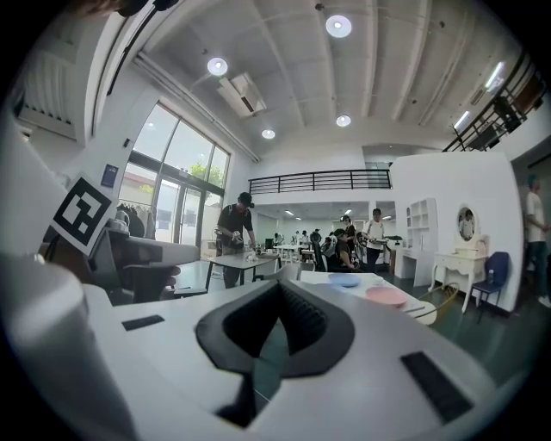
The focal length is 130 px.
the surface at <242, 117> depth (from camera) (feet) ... 14.7
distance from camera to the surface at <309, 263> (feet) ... 15.9
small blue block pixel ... Not in this picture
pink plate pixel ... <386, 295>
